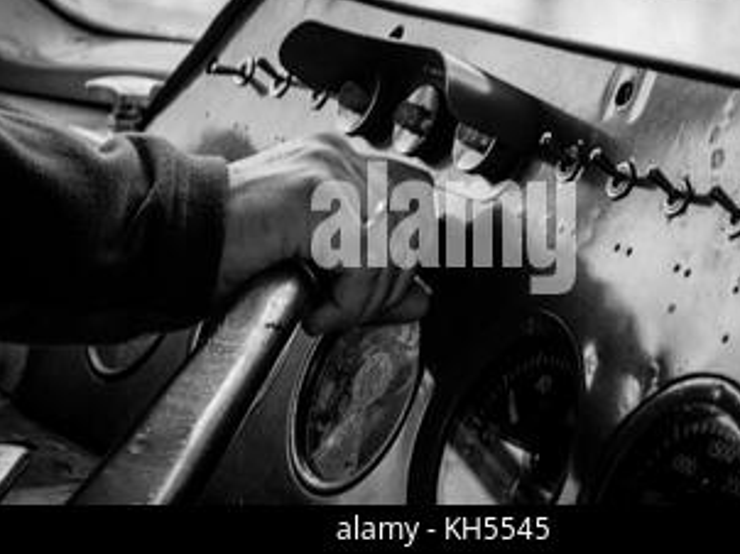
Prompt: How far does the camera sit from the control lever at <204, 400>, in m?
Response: Approx. 0.948 m

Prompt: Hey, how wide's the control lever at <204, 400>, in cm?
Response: Approx. 4.2 cm

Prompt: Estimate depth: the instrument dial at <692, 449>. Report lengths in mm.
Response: Approx. 1029 mm

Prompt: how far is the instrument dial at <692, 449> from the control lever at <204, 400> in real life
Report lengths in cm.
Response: Approx. 28.9 cm

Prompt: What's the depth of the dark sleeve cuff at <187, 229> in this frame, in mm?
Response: Approx. 1062 mm

